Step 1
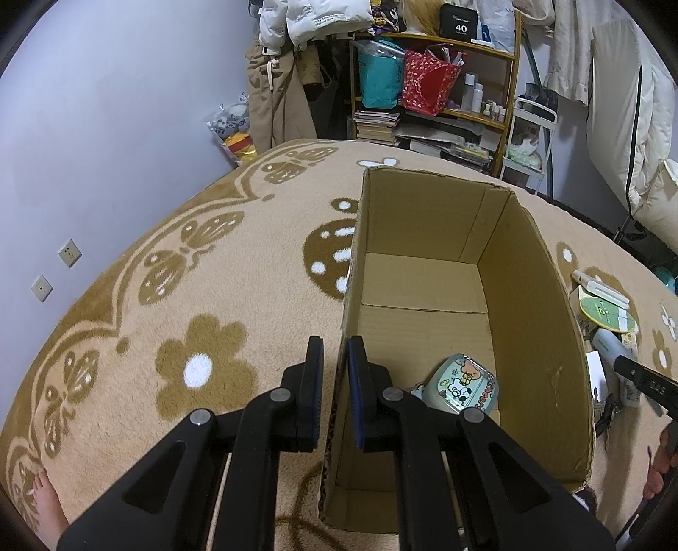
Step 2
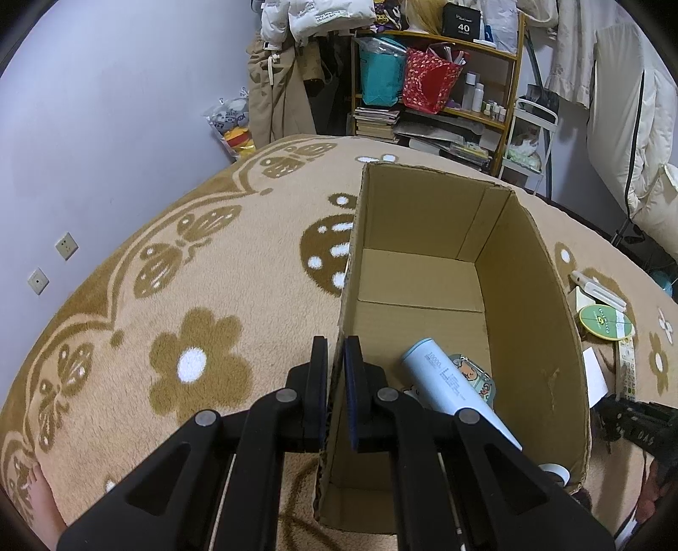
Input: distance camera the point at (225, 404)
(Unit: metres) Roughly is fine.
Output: 0.18 m, roughly.
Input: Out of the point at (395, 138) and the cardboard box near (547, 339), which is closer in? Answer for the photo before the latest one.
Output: The cardboard box near (547, 339), by the look of it.
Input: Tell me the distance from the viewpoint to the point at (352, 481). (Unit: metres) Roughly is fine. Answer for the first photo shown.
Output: 0.15 m, roughly.
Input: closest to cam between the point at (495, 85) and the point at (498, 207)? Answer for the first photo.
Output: That's the point at (498, 207).
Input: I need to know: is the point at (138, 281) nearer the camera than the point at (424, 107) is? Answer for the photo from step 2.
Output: Yes.
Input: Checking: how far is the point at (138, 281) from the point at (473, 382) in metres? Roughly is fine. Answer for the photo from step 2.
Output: About 0.39 m, straight-line.
